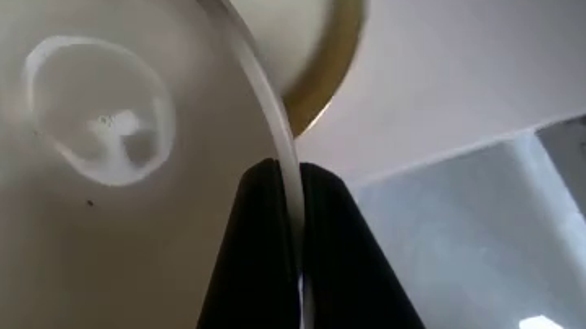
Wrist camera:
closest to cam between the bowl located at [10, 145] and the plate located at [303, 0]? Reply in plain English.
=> Closer: the bowl
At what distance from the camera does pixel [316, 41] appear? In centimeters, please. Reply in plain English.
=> About 22.2 cm from the camera.
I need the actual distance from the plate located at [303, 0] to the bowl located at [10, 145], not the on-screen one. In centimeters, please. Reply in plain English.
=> approx 12.8 cm
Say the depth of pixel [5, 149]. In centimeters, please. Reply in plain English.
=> Estimated at 19.2 cm.
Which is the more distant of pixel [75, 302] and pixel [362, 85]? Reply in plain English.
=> Pixel [362, 85], I'd say.
